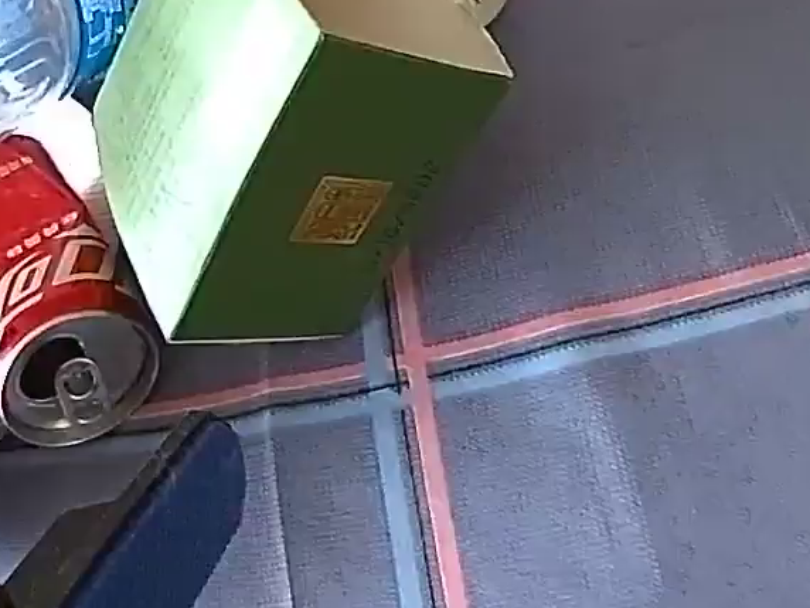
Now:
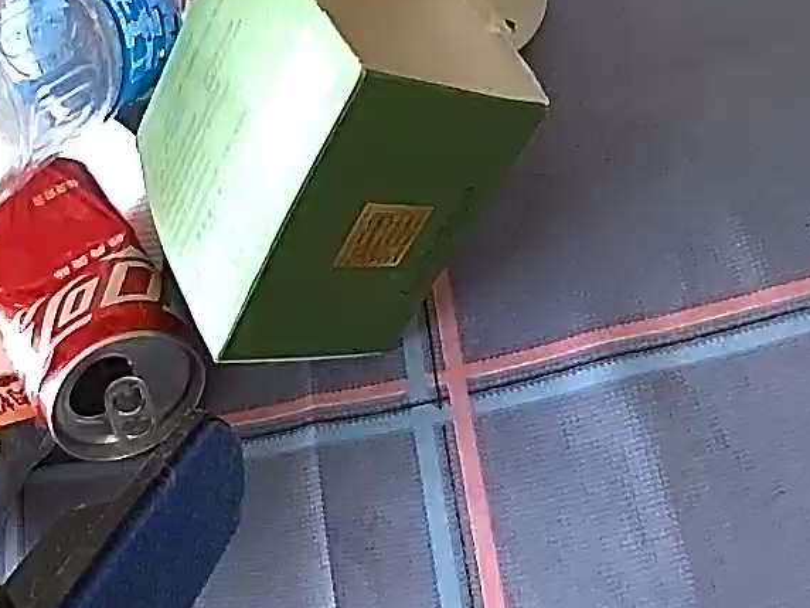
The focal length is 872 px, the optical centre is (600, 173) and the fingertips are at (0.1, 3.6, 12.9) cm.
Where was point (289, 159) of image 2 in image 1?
[244, 129]
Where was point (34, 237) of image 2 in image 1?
out of view
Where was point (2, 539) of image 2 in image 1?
out of view
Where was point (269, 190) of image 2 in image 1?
[224, 162]
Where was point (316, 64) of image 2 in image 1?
[273, 30]
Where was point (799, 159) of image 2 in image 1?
[768, 139]
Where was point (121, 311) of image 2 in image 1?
[72, 289]
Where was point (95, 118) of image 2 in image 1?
[51, 94]
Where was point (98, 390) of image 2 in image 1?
[49, 372]
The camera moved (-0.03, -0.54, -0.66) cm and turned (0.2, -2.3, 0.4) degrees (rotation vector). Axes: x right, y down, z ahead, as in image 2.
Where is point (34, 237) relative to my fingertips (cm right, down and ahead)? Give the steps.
Same point in image 1: out of view, so can't triangulate
Depth ≈ 24.0 cm
Right of the camera ≈ -18.4 cm
Down from the camera ≈ 2.1 cm
From the fingertips = (right, down, depth) - fingertips = (-18.4, 2.1, 24.0) - (0.1, 3.6, 12.9) = (-18.5, -1.5, 11.1) cm
Between the fingers? no
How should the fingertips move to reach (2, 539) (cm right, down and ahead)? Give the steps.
Same point in image 1: out of view, so can't triangulate
Depth ≈ 22.4 cm
Right of the camera ≈ -20.2 cm
Down from the camera ≈ 12.4 cm
From the fingertips = (right, down, depth) - fingertips = (-20.2, 12.4, 22.4) - (0.1, 3.6, 12.9) = (-20.3, 8.8, 9.5) cm
Between the fingers? no
